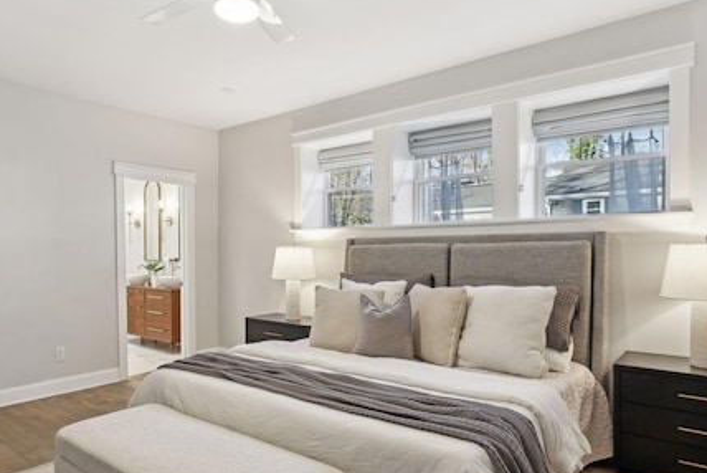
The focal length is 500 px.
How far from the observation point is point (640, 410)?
2.81 m

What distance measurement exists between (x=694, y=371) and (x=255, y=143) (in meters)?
4.11

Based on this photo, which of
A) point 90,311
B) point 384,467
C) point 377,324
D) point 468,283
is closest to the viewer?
point 384,467

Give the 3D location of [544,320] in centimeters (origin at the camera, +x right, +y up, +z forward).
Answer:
(102, -46, 280)

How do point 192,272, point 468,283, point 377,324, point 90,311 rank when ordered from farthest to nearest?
point 192,272, point 90,311, point 468,283, point 377,324

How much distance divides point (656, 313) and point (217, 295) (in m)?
4.08

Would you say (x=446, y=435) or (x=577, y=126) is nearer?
(x=446, y=435)

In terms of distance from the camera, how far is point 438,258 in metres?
3.74

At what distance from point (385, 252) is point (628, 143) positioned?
1762 millimetres

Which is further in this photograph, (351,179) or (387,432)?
(351,179)

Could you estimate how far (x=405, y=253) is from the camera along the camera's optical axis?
3898mm

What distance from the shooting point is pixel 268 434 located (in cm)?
207

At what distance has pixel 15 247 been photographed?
3.86 metres

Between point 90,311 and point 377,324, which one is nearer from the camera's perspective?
point 377,324

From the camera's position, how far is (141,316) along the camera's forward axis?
6461mm

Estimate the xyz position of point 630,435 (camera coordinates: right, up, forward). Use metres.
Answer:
(1.49, -1.09, 2.83)

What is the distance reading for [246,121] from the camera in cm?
527

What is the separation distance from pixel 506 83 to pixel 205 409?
294cm

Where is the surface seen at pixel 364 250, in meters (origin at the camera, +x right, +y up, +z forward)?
(0.07, -0.12, 4.17)

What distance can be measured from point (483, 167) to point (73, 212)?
3522 mm

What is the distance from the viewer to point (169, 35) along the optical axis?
10.5ft

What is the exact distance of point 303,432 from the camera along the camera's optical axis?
1.98 metres

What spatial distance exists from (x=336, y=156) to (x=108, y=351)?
2.87 metres
